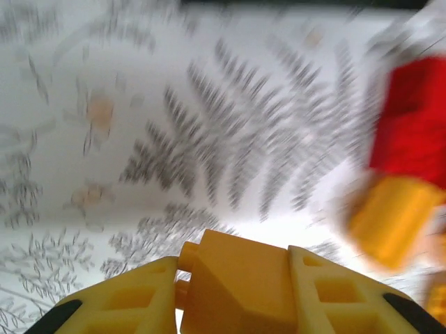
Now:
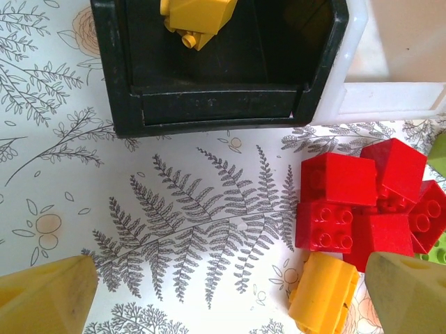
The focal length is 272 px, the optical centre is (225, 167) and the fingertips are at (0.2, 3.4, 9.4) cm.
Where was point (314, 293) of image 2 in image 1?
[384, 220]
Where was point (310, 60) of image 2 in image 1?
out of view
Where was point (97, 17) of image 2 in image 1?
out of view
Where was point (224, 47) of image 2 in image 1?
out of view
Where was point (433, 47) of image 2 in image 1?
out of view
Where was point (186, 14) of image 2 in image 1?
out of view
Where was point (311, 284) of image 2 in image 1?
[382, 210]
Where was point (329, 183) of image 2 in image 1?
[425, 97]
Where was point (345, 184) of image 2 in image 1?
out of view
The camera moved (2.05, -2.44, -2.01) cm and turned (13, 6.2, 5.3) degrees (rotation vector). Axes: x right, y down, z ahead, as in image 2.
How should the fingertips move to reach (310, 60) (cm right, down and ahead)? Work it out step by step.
Match in image 1: out of view, so can't triangulate
Estimated depth ≈ 15.5 cm
Right of the camera = (x − centre x) × depth ÷ focal length = (310 − 225) × 15.5 ÷ 272 = 4.8 cm
Down from the camera = (y − centre y) × depth ÷ focal length = (60 − 167) × 15.5 ÷ 272 = -6.1 cm
Offset = (right, down, depth) − fingertips = (4.8, -6.1, 15.5) − (0.2, 3.4, 9.4) = (4.6, -9.5, 6.1) cm
If I closed now, would that point be between the fingertips? no
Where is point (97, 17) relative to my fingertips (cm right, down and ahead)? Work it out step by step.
Match in image 1: out of view, so can't triangulate
Estimated depth ≈ 10.7 cm
Right of the camera = (x − centre x) × depth ÷ focal length = (97 − 225) × 10.7 ÷ 272 = -5.0 cm
Down from the camera = (y − centre y) × depth ÷ focal length = (17 − 167) × 10.7 ÷ 272 = -5.9 cm
Offset = (right, down, depth) − fingertips = (-5.0, -5.9, 10.7) − (0.2, 3.4, 9.4) = (-5.2, -9.3, 1.3) cm
If I closed now, would that point be between the fingertips? no
